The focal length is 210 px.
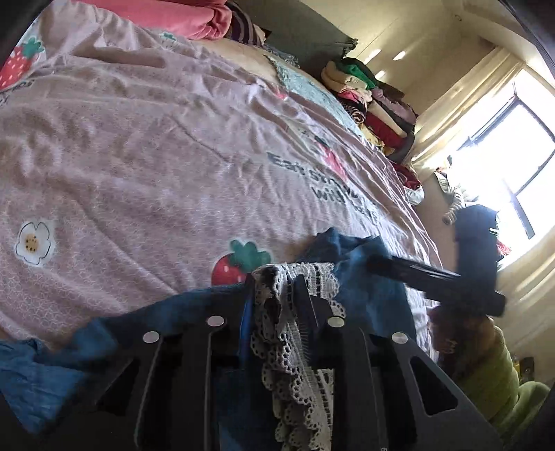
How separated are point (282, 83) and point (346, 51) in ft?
5.165

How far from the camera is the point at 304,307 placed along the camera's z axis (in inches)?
3.48

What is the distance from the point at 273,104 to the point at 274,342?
37.6cm

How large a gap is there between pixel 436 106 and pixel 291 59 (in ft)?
4.690

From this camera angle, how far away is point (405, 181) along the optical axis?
1.466m

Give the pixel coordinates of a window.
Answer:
(513, 162)

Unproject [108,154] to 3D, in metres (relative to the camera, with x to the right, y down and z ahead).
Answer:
(-0.126, -0.056, 0.116)

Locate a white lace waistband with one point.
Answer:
(291, 347)

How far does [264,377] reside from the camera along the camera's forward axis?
8.7 centimetres

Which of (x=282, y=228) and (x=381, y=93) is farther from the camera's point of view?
(x=381, y=93)

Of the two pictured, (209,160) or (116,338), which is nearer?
(116,338)

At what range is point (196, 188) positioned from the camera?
15.3cm

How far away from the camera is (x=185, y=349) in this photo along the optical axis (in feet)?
0.191

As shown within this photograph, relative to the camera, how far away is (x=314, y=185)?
0.259 meters

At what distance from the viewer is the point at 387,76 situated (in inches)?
69.29

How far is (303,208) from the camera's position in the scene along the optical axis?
0.220 m

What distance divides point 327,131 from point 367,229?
32.6 cm

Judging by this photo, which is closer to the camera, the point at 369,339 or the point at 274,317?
the point at 369,339

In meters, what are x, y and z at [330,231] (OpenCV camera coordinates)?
(0.050, 0.003, 0.190)

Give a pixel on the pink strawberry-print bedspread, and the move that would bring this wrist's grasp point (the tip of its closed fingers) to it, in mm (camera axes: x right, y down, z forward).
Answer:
[156, 146], offset (-98, -102, 16)
